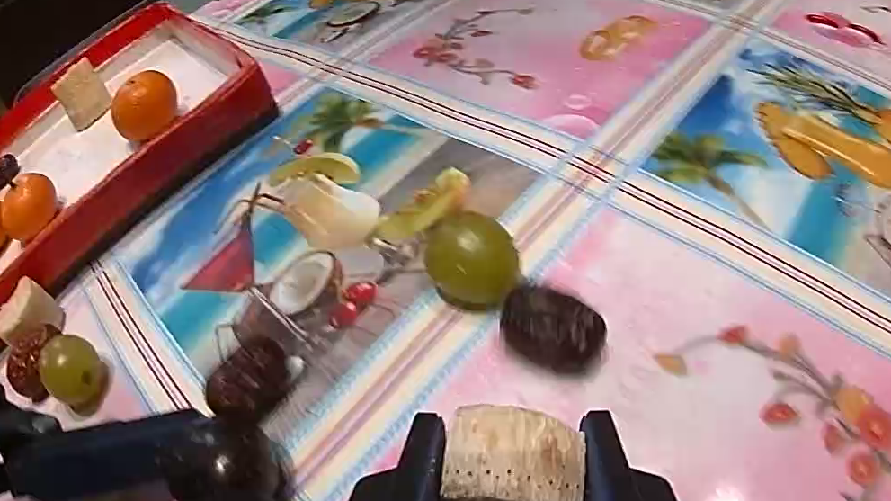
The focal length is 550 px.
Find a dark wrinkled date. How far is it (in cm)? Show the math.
Pixel: (547, 326)
Edges: (503, 310), (603, 348)
Size in the image = √((603 - 503)² + (348 - 310)²) = 107 px
True size ≈ 2.8 cm
Distance from the camera = focal length × true size / size in the image = 550 × 2.8 / 107 = 14.4 cm
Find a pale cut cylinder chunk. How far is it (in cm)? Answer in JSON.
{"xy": [76, 90], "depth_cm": 23.7}
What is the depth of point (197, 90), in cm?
25.1
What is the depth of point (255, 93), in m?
0.208
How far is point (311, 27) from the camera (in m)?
0.283
